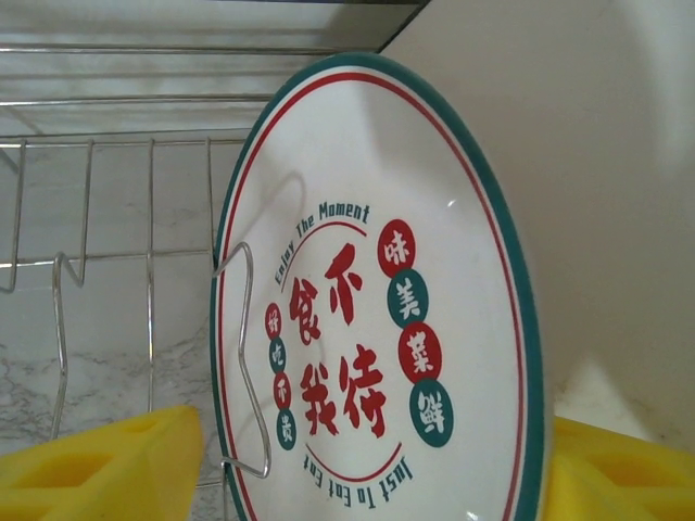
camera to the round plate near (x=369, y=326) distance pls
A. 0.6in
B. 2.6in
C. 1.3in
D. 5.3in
D.
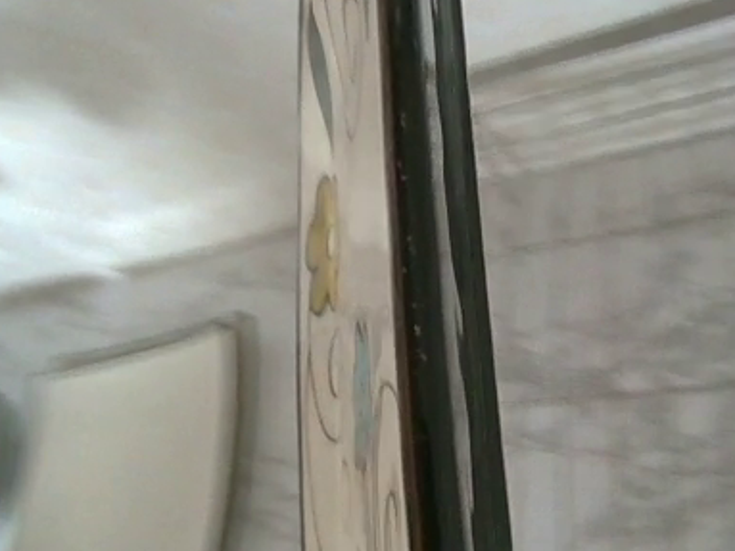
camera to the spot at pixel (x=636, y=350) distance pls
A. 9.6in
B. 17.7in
B.
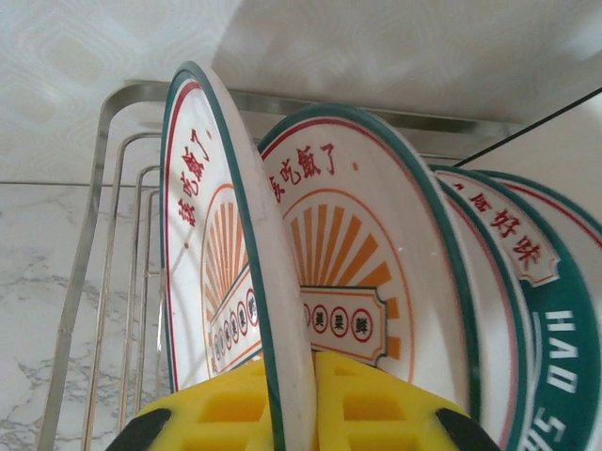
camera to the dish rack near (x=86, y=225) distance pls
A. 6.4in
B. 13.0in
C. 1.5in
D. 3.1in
A.
